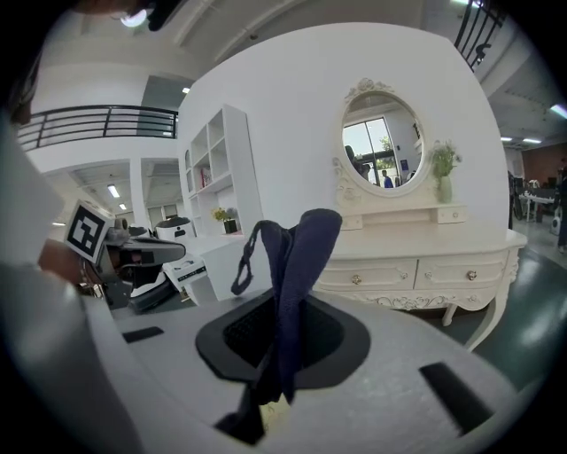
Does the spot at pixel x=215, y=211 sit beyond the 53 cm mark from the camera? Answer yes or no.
yes
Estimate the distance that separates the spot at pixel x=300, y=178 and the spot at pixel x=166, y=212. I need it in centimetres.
636.1 cm
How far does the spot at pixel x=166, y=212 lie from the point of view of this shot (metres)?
4.607 m
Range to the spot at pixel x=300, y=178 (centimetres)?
92.5 cm
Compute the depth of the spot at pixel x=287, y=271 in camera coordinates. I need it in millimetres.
88 mm
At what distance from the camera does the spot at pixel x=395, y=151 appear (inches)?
22.2 in
